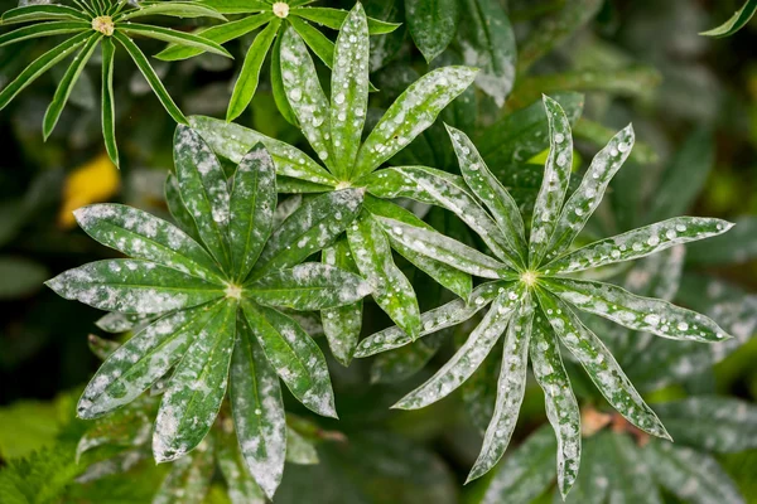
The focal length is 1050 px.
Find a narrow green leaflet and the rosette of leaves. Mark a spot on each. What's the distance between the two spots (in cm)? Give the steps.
Narrow green leaflet: pixel (558, 401), depth ≈ 35.9 cm
Rosette of leaves: pixel (541, 290), depth ≈ 36.4 cm
Difference in the image plane ≈ 3.8 cm
Depth difference = 36.4 − 35.9 = 0.5 cm
Distance = √(difference in the image plane² + depth difference²) = √(3.8² + 0.5²) = 3.8 cm
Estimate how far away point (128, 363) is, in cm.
35.7
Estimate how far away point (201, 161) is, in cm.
36.6
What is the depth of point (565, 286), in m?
0.362
